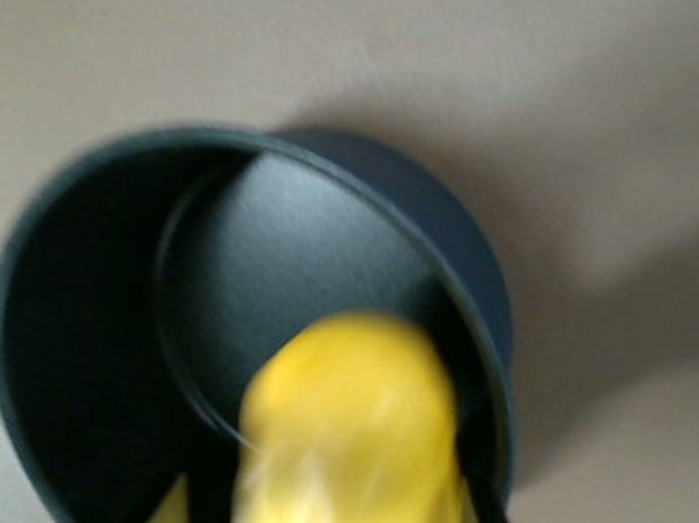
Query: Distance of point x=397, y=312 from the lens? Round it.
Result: 24 cm
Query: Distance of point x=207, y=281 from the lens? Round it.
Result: 26 cm
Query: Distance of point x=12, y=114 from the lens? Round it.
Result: 29 cm
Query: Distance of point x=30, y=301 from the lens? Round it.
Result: 21 cm
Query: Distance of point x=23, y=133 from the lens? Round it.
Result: 29 cm
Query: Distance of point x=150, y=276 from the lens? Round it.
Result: 26 cm
